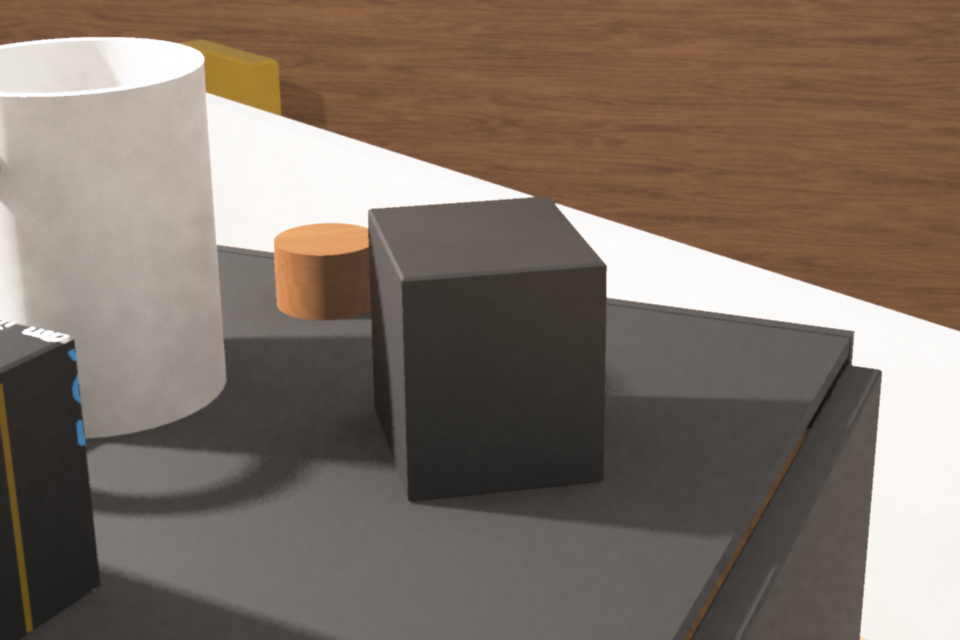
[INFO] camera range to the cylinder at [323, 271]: 55.9 centimetres
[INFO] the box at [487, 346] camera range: 42.8 centimetres
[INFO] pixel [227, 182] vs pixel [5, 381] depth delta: 93.4 centimetres
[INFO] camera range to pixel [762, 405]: 49.6 centimetres
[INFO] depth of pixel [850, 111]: 247.1 centimetres
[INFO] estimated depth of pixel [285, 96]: 265.2 centimetres
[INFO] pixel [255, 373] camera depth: 52.3 centimetres
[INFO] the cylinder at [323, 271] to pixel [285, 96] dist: 213.6 centimetres
